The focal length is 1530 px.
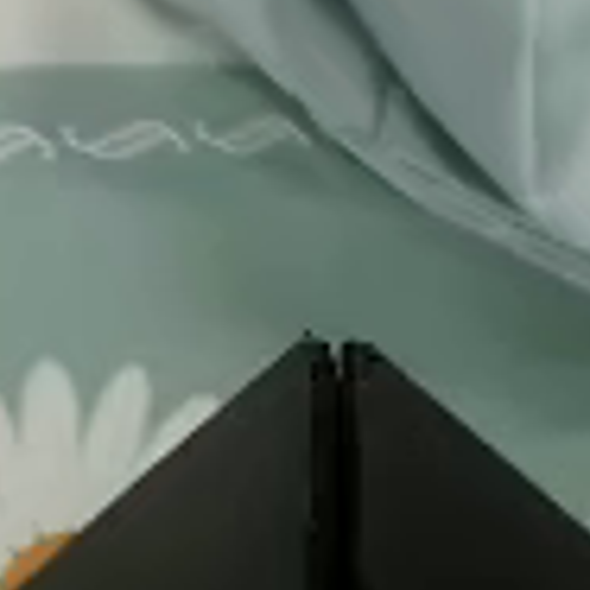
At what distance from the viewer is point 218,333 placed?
0.387 meters

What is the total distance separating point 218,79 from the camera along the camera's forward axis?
0.386m

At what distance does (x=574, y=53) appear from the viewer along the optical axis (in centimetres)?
42.7

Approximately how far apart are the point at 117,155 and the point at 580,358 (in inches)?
5.93

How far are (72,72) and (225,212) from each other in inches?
2.06

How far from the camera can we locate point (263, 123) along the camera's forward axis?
392mm

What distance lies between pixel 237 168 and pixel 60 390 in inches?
2.81

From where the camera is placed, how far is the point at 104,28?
373 mm

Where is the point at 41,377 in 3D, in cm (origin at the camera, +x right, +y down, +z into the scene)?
(-6.0, 1.9, 36.7)

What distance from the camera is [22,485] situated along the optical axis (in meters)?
0.365

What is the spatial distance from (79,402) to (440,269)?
0.352 ft

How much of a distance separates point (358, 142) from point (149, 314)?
7.4cm

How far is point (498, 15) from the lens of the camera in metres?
0.384

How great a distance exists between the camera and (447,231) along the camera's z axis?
1.371 ft

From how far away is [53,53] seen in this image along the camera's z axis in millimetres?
367

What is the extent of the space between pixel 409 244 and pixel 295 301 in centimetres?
3.8

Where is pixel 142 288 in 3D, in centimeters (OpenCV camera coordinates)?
(-3.7, -0.2, 37.8)

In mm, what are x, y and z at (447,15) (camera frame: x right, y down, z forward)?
(39, -71, 385)
